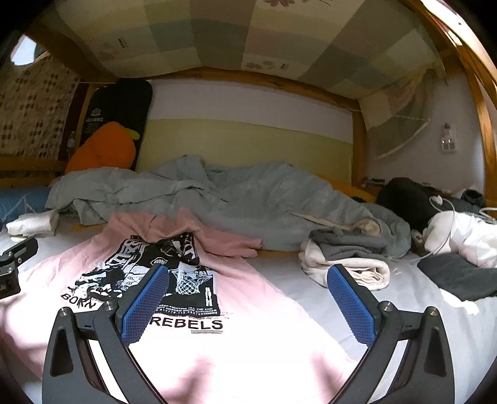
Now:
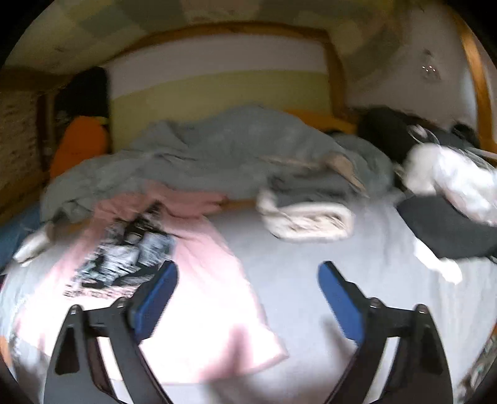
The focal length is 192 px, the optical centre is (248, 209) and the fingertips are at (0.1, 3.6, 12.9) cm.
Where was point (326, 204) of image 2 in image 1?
[371, 259]
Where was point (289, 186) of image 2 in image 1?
[340, 241]
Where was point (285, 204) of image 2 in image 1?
[335, 257]
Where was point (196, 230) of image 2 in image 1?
[237, 268]
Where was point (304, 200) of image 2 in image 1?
[353, 255]
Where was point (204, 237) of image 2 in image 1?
[251, 276]
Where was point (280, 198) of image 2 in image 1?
[328, 252]
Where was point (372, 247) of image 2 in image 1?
[407, 297]
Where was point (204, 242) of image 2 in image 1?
[252, 281]
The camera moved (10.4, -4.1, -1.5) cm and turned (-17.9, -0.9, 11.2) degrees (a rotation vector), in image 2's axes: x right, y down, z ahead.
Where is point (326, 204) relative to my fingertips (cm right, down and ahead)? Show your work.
Match in image 1: (371, 259)
Lens distortion: too large to triangulate
Estimated depth ~ 32.5 cm
Right of the camera ~ 14.2 cm
Down from the camera ~ -1.0 cm
From the fingertips = (right, down, depth) - fingertips = (14.2, -1.0, 32.5) - (0.1, 3.6, 12.9) = (14.1, -4.6, 19.6) cm
Between the fingers? no
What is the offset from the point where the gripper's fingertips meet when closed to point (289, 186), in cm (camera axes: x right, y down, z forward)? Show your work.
Match in image 1: (340, 241)
Lens distortion: too large to triangulate
Estimated depth ~ 34.3 cm
Right of the camera ~ 7.5 cm
Down from the camera ~ -4.2 cm
From the fingertips = (right, down, depth) - fingertips = (7.5, -4.2, 34.3) - (0.1, 3.6, 12.9) = (7.4, -7.8, 21.4) cm
Between the fingers? no
